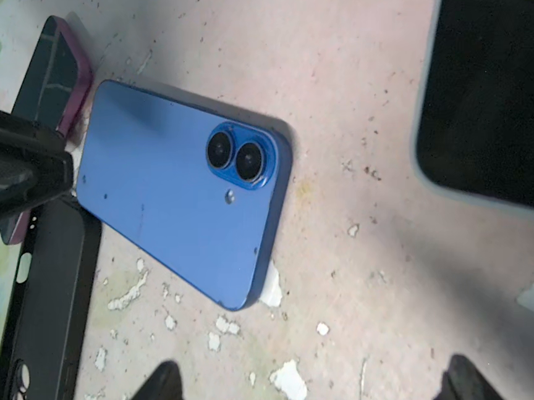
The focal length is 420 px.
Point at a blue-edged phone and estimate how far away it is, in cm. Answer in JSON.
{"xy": [183, 175], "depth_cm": 19.3}
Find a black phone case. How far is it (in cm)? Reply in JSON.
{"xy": [51, 298], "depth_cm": 25.5}
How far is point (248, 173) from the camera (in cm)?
16.9
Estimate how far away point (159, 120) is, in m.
0.207
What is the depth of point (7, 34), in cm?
35.3
